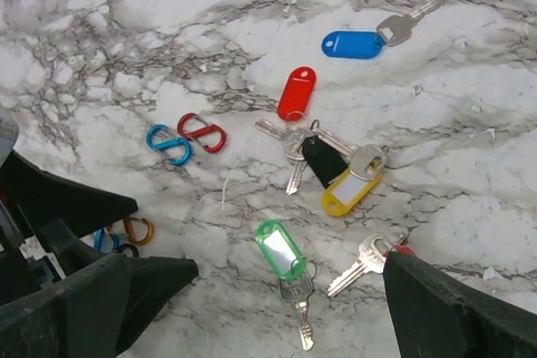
The distance from the fingertips to the red tag at (302, 79) is 22 centimetres.
Right now, the red clip at (208, 127) is 23 centimetres from the gripper tips.
For the fingertips to be even with the green tag at (285, 258), the arm must advance 9 centimetres.
The arm's lateral step to align the jaws with the blue-tagged key is 6 centimetres right.
Depth-wise, along the approach, the blue-tagged key lies in front of the fingers by 23 centimetres.
To line up with the green tag at (285, 258), the gripper must shift right.
